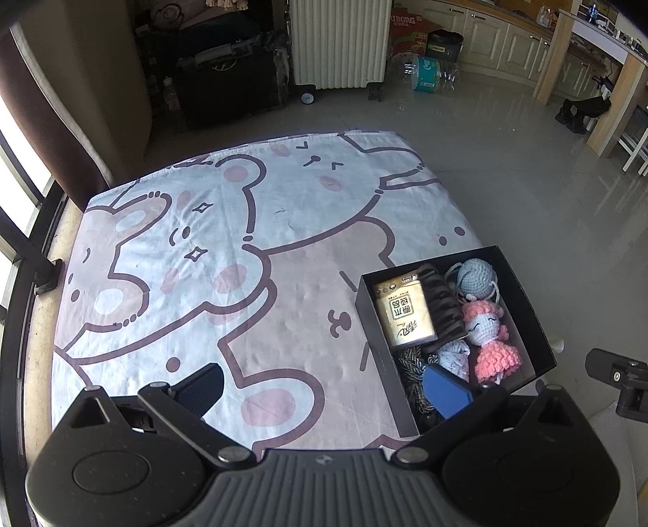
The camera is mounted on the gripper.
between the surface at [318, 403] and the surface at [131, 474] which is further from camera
The surface at [318, 403].
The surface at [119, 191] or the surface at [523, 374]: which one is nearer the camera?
The surface at [523, 374].
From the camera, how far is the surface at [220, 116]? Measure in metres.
0.887 meters.
